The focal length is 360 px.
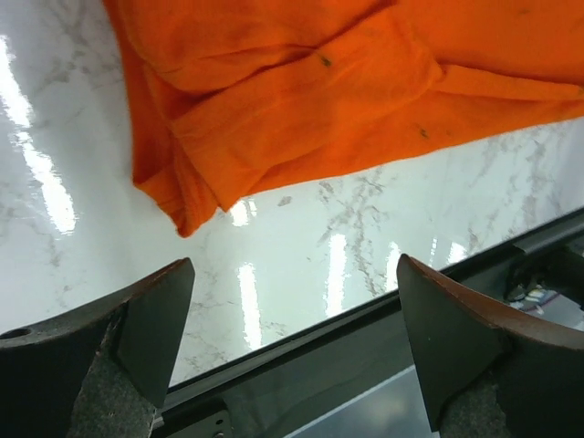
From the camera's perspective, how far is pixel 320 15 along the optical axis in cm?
20.3

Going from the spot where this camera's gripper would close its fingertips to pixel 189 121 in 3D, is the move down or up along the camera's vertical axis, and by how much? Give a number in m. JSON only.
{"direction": "up", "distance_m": 0.066}

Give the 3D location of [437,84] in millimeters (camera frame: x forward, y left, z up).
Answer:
(260, -103, 100)

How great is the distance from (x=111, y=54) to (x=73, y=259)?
11.5 cm

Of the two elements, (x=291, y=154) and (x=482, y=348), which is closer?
(x=482, y=348)

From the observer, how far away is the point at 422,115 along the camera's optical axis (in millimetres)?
276

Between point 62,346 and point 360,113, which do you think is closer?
point 62,346

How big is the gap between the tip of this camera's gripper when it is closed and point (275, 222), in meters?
0.115

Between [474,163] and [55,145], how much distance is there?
0.340 metres

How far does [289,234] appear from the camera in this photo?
10.81 inches

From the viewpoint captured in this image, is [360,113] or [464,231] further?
[464,231]

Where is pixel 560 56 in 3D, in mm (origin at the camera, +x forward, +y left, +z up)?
(317, -236, 147)

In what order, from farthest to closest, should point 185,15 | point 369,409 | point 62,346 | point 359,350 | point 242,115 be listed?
point 369,409
point 359,350
point 242,115
point 185,15
point 62,346

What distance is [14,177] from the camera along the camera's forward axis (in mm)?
173

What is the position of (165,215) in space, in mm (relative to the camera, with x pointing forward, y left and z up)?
(219, 81, 3)

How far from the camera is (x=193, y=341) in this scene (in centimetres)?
27.6

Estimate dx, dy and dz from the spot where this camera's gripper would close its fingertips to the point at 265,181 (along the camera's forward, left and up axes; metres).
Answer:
(0.084, 0.019, 0.044)

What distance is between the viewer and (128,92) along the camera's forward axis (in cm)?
17.8

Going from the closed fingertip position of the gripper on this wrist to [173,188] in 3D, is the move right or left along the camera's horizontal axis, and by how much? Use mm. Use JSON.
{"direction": "left", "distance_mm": 65}

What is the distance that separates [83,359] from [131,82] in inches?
5.75

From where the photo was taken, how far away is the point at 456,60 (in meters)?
0.268

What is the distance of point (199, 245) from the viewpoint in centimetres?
24.0

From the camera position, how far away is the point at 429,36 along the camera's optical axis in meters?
0.249

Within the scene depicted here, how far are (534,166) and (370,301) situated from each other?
247 mm

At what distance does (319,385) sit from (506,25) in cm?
37.6

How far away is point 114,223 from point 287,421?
0.295m

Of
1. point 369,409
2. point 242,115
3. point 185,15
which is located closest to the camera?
point 185,15
